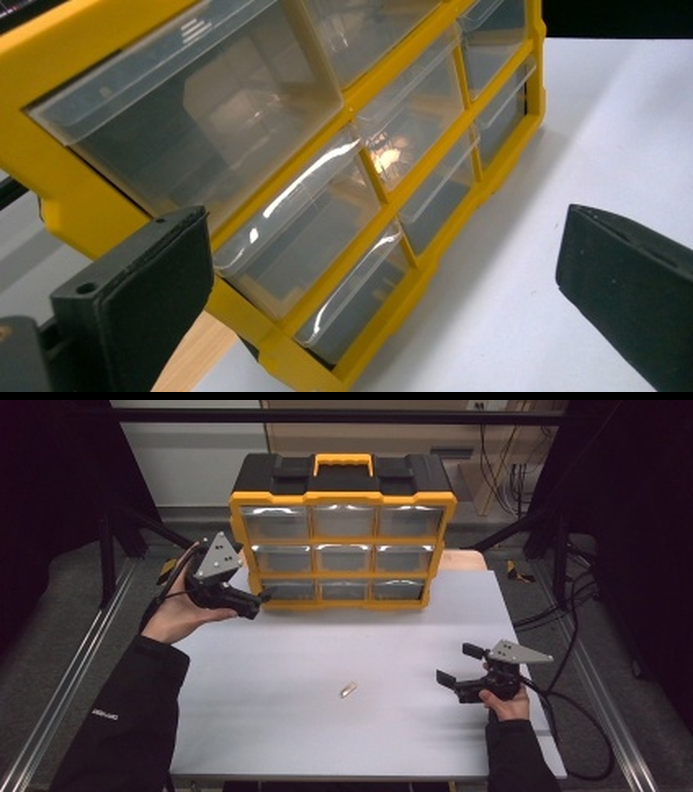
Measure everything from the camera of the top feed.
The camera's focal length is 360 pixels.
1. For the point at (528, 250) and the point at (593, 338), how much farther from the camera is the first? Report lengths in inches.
2.6
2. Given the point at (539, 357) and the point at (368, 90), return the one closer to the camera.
point at (368, 90)
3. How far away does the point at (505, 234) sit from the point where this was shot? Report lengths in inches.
13.9
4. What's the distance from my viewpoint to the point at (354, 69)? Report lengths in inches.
8.4
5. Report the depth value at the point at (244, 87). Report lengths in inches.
6.5
